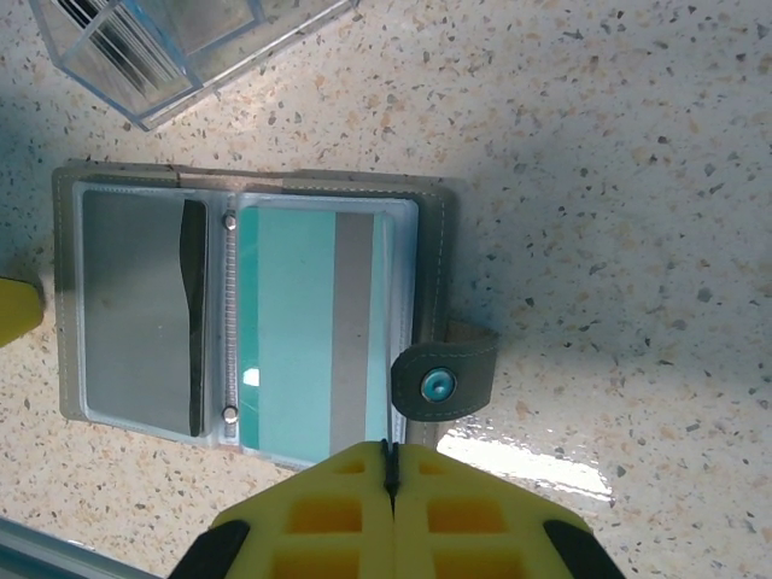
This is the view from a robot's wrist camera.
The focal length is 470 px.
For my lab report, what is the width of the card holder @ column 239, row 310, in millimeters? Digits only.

97

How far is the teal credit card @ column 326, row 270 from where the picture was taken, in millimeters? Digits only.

150

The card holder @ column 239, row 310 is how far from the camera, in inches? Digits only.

6.4

